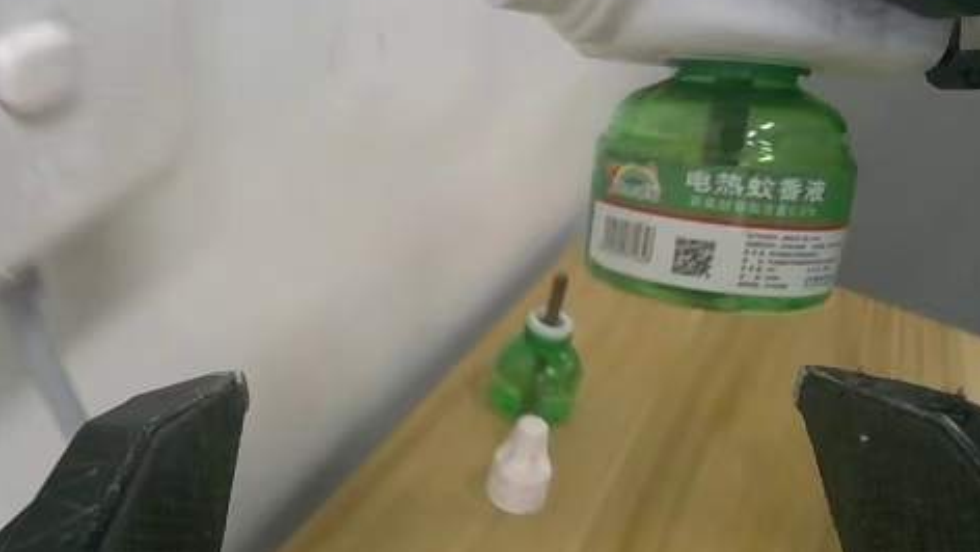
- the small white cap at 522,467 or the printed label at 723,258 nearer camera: The printed label
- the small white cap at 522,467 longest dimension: 4 centimetres
